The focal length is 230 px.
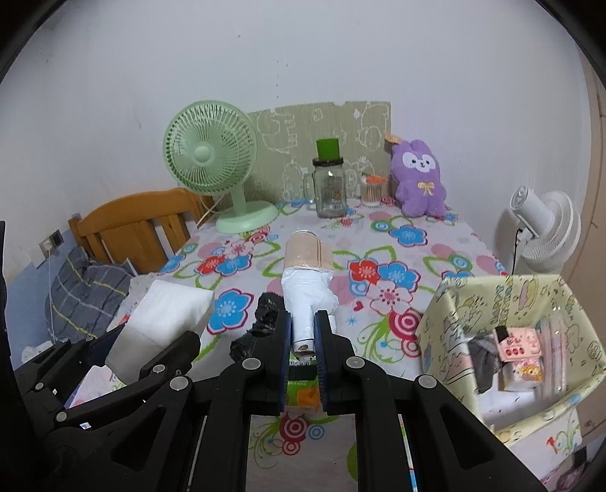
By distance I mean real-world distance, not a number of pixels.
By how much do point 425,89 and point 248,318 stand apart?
0.699 m

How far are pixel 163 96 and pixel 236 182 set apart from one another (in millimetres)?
458

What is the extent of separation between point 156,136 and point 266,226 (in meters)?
0.516

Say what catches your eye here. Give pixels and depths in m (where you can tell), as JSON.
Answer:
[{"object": "white fan", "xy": [545, 231]}, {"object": "black plastic bag", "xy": [261, 326], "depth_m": 0.266}, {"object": "green tissue pack", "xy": [301, 382], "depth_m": 0.202}, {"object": "yellow paper box", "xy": [455, 314], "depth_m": 0.151}]

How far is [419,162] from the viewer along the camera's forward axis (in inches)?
19.19

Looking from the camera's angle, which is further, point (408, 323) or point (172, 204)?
point (172, 204)

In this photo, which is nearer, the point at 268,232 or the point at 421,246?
the point at 421,246

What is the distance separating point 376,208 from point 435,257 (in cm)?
24.1

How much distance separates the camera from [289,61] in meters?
0.452

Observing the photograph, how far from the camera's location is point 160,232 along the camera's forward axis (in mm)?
786

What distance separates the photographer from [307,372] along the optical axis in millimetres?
207

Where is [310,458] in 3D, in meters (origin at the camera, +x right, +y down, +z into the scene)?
(0.008, 0.181, 0.154)

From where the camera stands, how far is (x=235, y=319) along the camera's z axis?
1.036 feet

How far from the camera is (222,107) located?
0.362m

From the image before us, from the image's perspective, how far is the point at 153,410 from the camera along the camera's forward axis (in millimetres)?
49

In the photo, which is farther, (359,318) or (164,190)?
(164,190)

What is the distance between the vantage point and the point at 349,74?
0.459 meters

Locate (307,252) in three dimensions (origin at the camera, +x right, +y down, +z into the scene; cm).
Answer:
(0.4, -0.5, 15.8)
